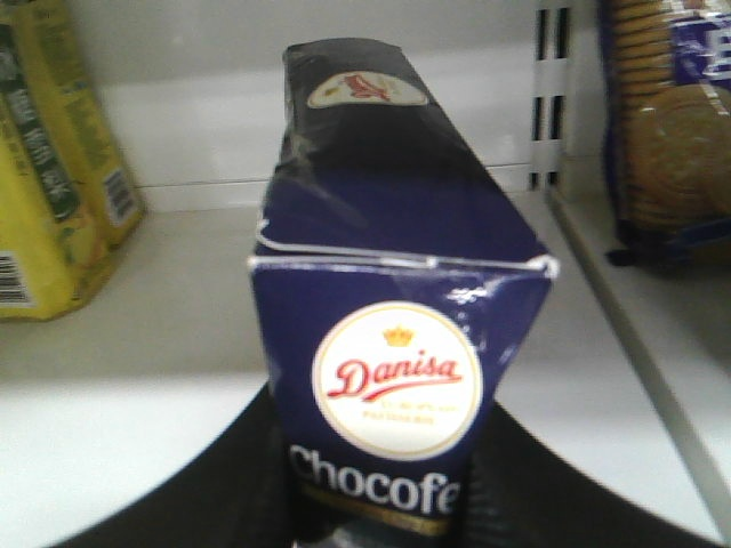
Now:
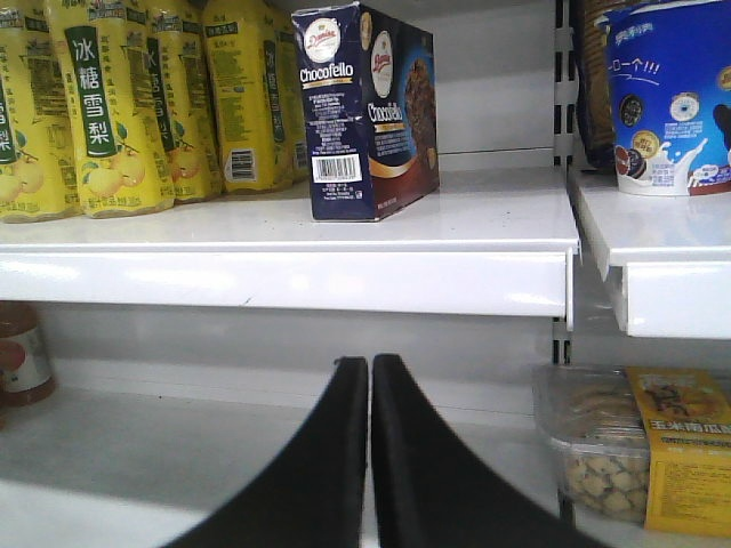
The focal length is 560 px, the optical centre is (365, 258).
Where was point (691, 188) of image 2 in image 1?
out of view
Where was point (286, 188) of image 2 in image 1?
[100, 289]
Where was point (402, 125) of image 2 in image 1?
hidden
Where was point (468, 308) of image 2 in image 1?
out of view
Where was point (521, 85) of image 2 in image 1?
[482, 64]
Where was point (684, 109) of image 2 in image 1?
out of view
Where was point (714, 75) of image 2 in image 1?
out of view
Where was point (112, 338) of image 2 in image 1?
out of view
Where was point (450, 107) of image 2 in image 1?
hidden
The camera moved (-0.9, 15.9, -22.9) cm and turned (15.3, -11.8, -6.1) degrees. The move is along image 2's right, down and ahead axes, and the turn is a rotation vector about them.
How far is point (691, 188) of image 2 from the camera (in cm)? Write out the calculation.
Same point in image 1: out of view, so can't triangulate
Depth by eye: about 32.8 cm
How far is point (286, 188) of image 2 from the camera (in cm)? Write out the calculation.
Same point in image 1: (100, 289)
Lens distortion: small
Without the rotation = (100, 289) rotated by (-15.3, 11.8, 6.1) degrees = (213, 415)
Shift in y = 415 - 188 = 227 px
Pixels from centre = 415 - 258 = 157 px
Depth = (focal length * move down - pixels from centre * move ahead) / shift = (560 * 15.9 - 157 * (-22.9)) / 227 = (8904 - (-3595.3)) / 227 = 12499.3 / 227 = 55.1 cm
